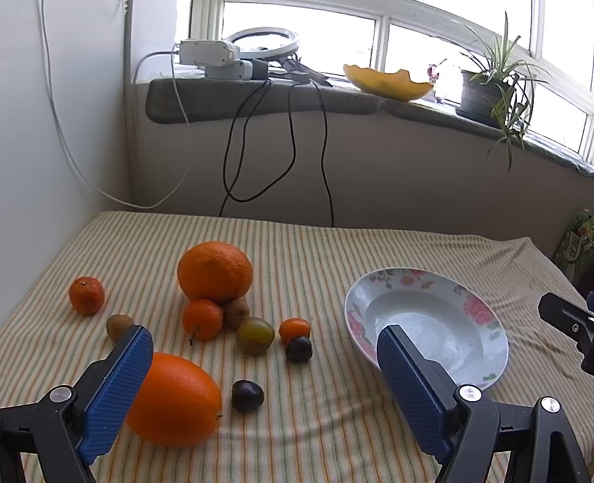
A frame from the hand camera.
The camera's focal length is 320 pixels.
1. Say the depth of the empty floral plate at [471, 306]. I need it in inches.
12.3
2. Say the depth of the green plum at [254, 336]. I need it in inches.
10.0
3. Say the depth of the surface at [387, 157]. I need it in inches.
22.4
4. Say the depth of the surface at [417, 60]. I need it in inches.
45.1
5. Say the depth of the tangerine at [87, 294]. I need it in inches.
10.0
6. Say the depth of the surface at [446, 344]. I need it in inches.
11.4
7. How much further away from here is the surface at [443, 56] than the surface at [383, 104]? I need it in inches.
24.1
